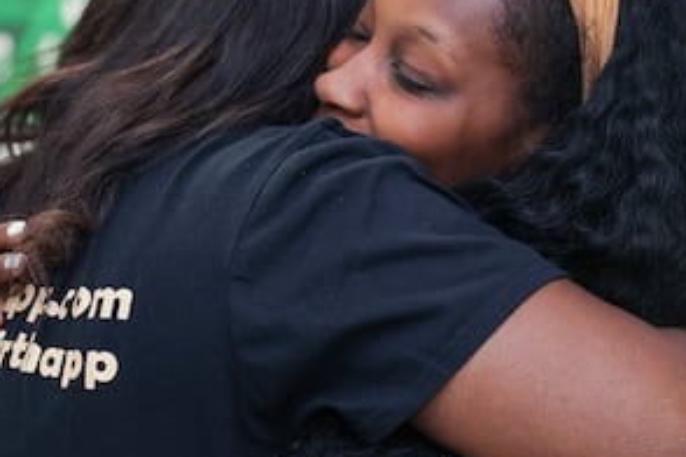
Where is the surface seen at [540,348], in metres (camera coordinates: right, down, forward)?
(0.12, 0.07, 1.03)

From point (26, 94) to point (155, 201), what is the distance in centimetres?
22

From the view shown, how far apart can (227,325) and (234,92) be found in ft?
0.69

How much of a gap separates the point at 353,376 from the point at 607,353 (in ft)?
0.51

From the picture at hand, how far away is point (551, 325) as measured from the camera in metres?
1.03

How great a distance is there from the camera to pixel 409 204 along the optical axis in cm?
107

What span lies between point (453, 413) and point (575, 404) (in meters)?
0.07

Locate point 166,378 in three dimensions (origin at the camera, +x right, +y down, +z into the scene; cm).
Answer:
(-11, 9, 108)

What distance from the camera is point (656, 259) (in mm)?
1132

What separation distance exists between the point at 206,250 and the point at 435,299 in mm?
147

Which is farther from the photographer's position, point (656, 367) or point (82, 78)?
point (82, 78)

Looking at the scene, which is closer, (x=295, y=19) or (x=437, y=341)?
(x=437, y=341)

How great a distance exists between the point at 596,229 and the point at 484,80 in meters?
0.13

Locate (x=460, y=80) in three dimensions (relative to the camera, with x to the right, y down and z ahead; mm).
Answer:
(79, -99, 1164)

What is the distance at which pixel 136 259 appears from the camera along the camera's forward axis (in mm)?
1104

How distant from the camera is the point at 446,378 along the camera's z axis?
1032 millimetres

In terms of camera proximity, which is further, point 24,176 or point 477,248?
point 24,176

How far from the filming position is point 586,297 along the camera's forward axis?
3.50ft

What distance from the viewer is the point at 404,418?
3.43 ft

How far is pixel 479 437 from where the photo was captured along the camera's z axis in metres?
1.04

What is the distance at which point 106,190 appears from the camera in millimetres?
1150
